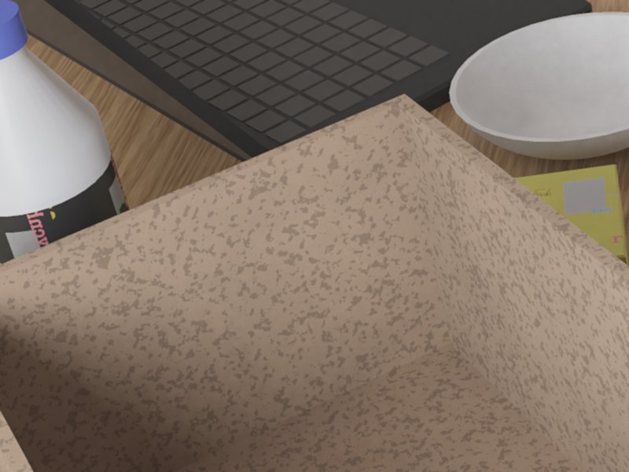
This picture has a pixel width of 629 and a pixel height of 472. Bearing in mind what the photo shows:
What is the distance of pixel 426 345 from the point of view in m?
0.740

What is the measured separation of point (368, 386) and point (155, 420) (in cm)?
9.2

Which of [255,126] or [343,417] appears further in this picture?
[255,126]

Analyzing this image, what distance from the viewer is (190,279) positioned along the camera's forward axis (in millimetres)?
677

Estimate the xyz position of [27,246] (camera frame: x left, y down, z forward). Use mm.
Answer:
(115, 4, 710)

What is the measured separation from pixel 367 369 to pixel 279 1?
0.372 meters

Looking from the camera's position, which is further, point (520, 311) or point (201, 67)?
point (201, 67)

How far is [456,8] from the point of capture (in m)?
0.988

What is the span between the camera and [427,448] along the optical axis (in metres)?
0.691

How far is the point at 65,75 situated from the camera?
105.3 centimetres

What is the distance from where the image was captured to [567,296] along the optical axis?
1.983 feet

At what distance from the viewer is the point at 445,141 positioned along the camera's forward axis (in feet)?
2.141

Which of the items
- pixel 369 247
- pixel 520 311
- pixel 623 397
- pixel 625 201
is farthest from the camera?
pixel 625 201

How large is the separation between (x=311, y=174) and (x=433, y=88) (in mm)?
250

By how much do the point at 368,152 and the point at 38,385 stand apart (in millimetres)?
155

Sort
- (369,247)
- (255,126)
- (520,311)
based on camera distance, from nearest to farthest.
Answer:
(520,311), (369,247), (255,126)

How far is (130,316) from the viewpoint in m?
0.673

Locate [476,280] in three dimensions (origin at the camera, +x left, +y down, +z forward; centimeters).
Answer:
(-6.3, 1.7, 68.2)

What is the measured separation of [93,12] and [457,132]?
297 mm

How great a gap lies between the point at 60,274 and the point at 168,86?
19.1 centimetres

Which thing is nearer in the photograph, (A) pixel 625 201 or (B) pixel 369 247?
(B) pixel 369 247

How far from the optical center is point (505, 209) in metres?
0.625

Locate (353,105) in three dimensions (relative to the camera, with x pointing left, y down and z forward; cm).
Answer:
(-2.0, -6.8, 91.8)
